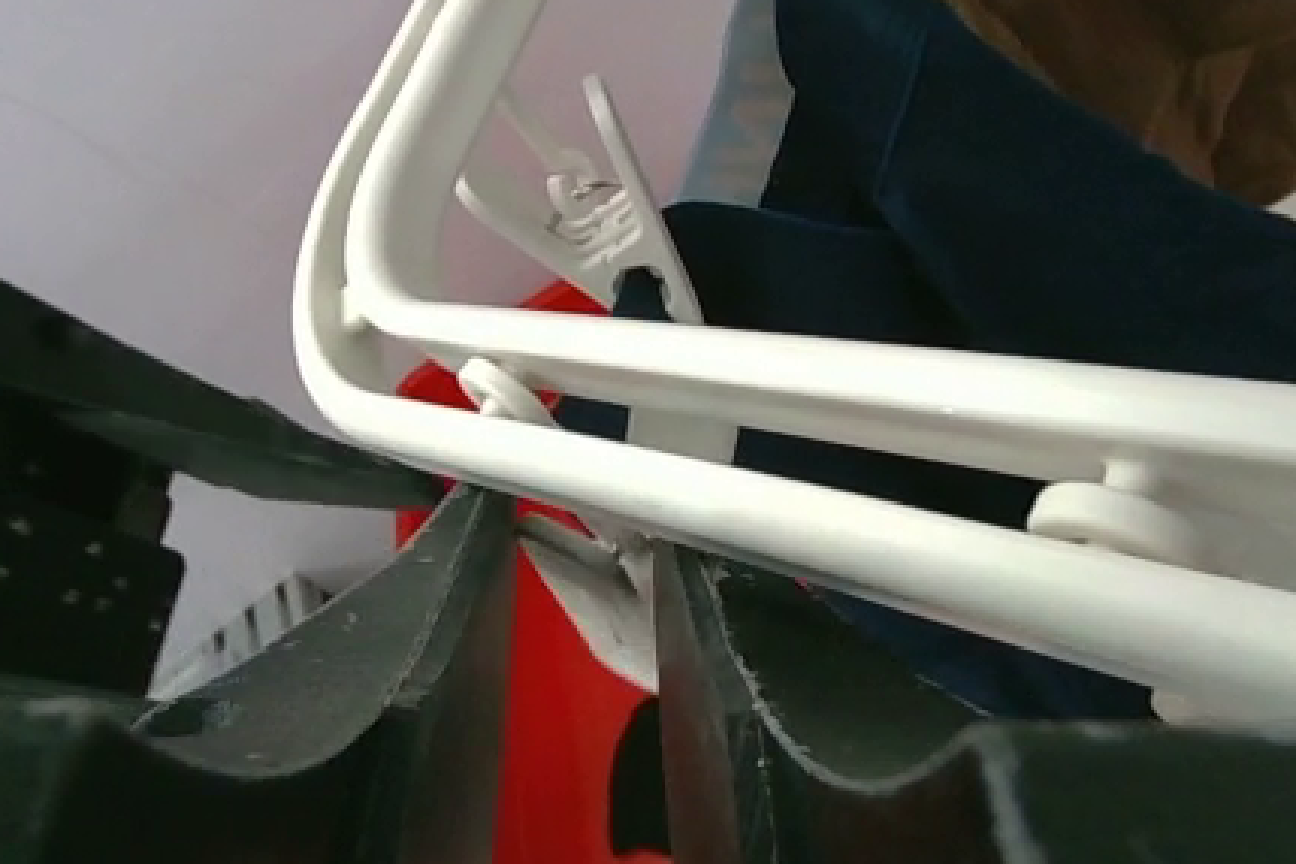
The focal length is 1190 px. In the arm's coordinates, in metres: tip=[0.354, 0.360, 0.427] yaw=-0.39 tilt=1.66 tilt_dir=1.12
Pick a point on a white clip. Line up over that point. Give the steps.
White clip: pixel (608, 617)
Spot straight below the gripper: (583, 481)
Offset right in the image ≈ -0.006 m (measured parallel to the ground, though from here the point appears right of the landing spot)
Offset up in the image ≈ -0.009 m
Image right, in the arm's axes = (cos(yaw), sin(yaw)) = (cos(-0.39), sin(-0.39)) = (0.925, -0.380)
Image up, in the arm's axes = (-sin(yaw), cos(yaw)) = (0.380, 0.925)
Move = offset right × image right + offset up × image up = -0.006 × (0.925, -0.380) + (-0.009) × (0.380, 0.925) = (-0.009, -0.006) m
Goal = tip + move = (0.354, 0.360) + (-0.009, -0.006) = (0.345, 0.354) m
Distance to move = √((-0.009)² + (-0.006)²) = 0.011 m
Already lined up (within 0.02 m)? 0.011 < 0.02, so yes
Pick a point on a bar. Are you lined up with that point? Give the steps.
Bar: pixel (916, 379)
Spot straight below the gripper: (583, 481)
Offset right in the image ≈ 0.046 m
Offset up in the image ≈ -0.020 m (measured parallel to the ground, though from here the point appears above the landing spot)
Image right, in the arm's axes = (cos(yaw), sin(yaw)) = (cos(-0.39), sin(-0.39)) = (0.925, -0.380)
Image up, in the arm's axes = (-sin(yaw), cos(yaw)) = (0.380, 0.925)
Move = offset right × image right + offset up × image up = 0.046 × (0.925, -0.380) + (-0.020) × (0.380, 0.925) = (0.035, -0.036) m
Goal = tip + move = (0.354, 0.360) + (0.035, -0.036) = (0.389, 0.324) m
Distance to move = √(0.035² + (-0.036)²) = 0.050 m
Lined up (within 0.02 m)? 0.050 ≥ 0.02, so no
